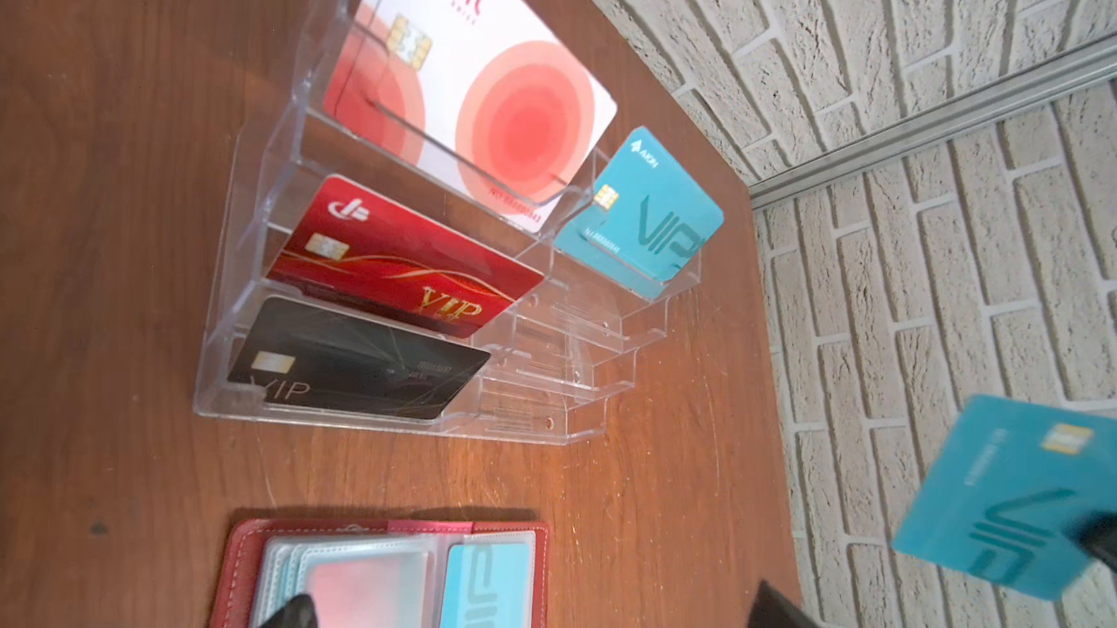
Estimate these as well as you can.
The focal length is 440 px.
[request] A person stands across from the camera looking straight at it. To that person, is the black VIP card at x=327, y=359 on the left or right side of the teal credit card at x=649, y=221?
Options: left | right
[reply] right
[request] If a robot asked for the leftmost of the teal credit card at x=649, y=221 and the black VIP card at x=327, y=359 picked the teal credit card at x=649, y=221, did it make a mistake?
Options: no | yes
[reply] yes
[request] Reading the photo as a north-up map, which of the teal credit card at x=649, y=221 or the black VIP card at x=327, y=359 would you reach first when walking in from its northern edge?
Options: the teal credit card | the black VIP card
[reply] the teal credit card
